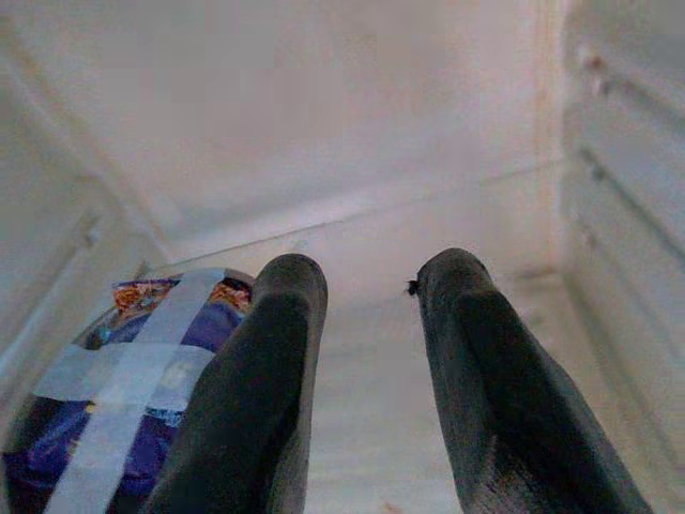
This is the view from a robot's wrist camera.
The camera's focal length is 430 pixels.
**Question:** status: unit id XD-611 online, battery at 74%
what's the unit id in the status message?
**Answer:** the unit id is XD-611.

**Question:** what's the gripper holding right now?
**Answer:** nothing, it's empty

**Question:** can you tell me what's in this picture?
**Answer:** two dark gripper fingers reach into a whitish box-like space with ridged side walls, and a purple bag with strips of pale tape across it sits on the left.

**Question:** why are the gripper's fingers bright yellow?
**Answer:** they aren't yellow, the fingers are dark grey or black.

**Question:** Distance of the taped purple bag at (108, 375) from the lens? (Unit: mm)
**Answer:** From the lens, the taped purple bag at (108, 375) is about 222 mm away.

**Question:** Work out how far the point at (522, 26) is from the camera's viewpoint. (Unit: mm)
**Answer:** The point at (522, 26) is at a depth of 237 mm.

